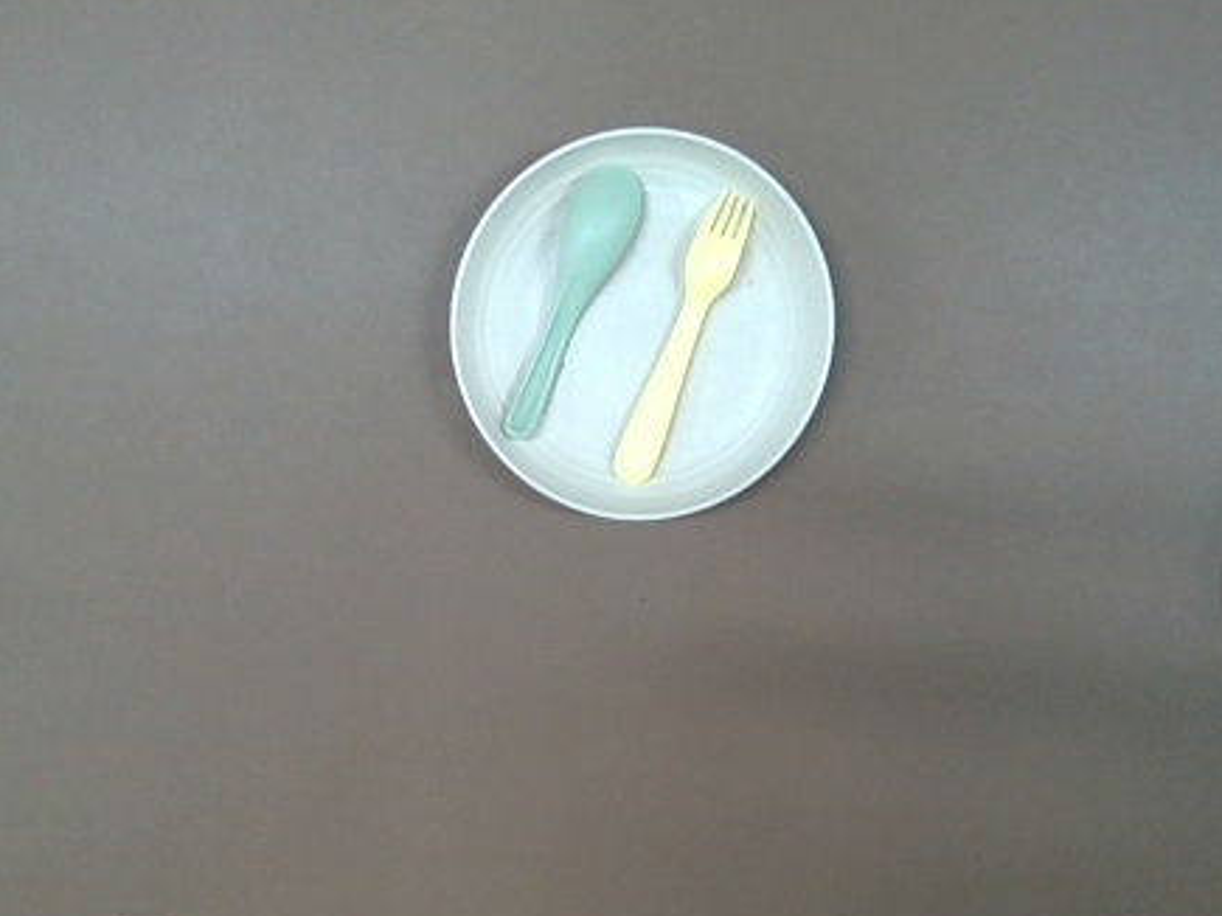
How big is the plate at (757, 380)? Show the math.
True span ≈ 20.1 cm
Edge pixels: (641, 127), (641, 518)
Span in the image = 518 − 127 = 391 px
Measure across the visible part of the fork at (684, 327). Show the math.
True span ≈ 16.0 cm
Edge pixels: (623, 481), (738, 194)
Span in the image = √((738 − 623)² + (481 − 194)²) = 309 px
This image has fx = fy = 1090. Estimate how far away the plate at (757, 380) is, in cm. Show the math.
Depth = focal length × true span / span in the image = 1090 × 20.1 / 391 = 56.0 cm
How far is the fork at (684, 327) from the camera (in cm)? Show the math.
Depth = focal length × true span / span in the image = 1090 × 16.0 / 309 = 56.4 cm
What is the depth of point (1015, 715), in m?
0.630
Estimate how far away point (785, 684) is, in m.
0.631
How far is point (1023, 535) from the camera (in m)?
0.608
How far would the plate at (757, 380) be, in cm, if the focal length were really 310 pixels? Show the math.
Depth = focal length × true span / span in the image = 310 × 20.1 / 391 = 15.9 cm
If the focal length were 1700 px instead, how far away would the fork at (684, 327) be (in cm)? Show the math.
Depth = focal length × true span / span in the image = 1700 × 16.0 / 309 = 88.0 cm
